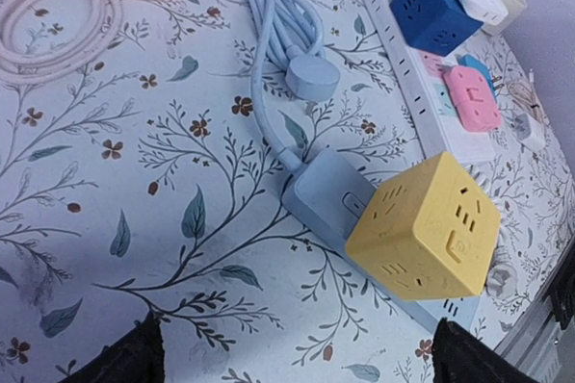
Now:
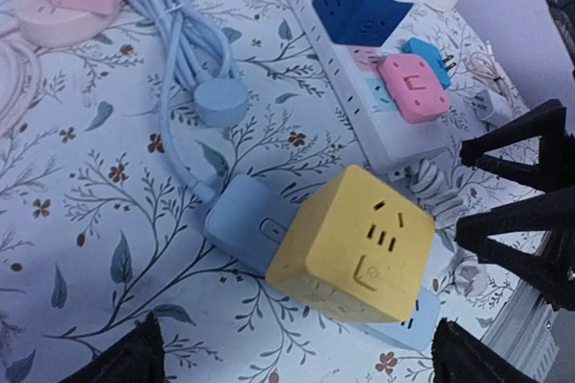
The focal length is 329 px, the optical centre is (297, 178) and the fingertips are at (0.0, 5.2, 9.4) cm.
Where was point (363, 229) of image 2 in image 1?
[453, 207]
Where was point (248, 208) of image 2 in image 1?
[332, 180]
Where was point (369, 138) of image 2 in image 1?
[431, 137]
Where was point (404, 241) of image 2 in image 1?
[480, 225]
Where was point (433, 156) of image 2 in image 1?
[479, 165]
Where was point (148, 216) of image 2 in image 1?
[228, 174]
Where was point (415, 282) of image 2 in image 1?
[486, 262]
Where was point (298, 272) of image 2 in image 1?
[396, 239]
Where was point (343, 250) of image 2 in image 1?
[439, 222]
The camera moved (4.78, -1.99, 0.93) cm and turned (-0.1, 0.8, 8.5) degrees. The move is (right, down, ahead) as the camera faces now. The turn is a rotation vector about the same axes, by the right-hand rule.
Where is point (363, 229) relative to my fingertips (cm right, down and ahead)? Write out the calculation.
Same point in image 1: (453, 207)
Lens distortion: too large to triangulate
Depth: about 14.4 cm
Right of the camera = (x - centre x) * depth / focal length = (363 - 297) * 14.4 / 329 = 2.9 cm
Down from the camera = (y - centre y) * depth / focal length = (229 - 178) * 14.4 / 329 = 2.2 cm
From the fingertips = (right, down, depth) - fingertips = (2.9, 2.2, 14.4) - (0.0, 5.2, 9.4) = (2.9, -3.0, 5.0) cm
Between the fingers? no
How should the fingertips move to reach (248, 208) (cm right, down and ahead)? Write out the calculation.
Same point in image 1: (332, 180)
Lens distortion: small
Without the rotation = (332, 180) rotated by (0.1, -0.8, -8.5) degrees = (327, 175)
Disparity in x = 327 - 248 = 79 px
Pixels from centre = 327 - 297 = 30 px
Depth = (focal length * move right - pixels from centre * move ahead) / disparity = (329 * 4.78 - 30 * 0.93) / 79 = (1572.62 - 27.9) / 79 = 1544.72 / 79 = 19.6 cm
Right of the camera = (x - centre x) * depth / focal length = (248 - 297) * 19.6 / 329 = -2.9 cm
Down from the camera = (y - centre y) * depth / focal length = (208 - 178) * 19.6 / 329 = 1.8 cm
From the fingertips = (right, down, depth) - fingertips = (-2.9, 1.8, 19.6) - (0.0, 5.2, 9.4) = (-2.9, -3.4, 10.2) cm
Between the fingers? no
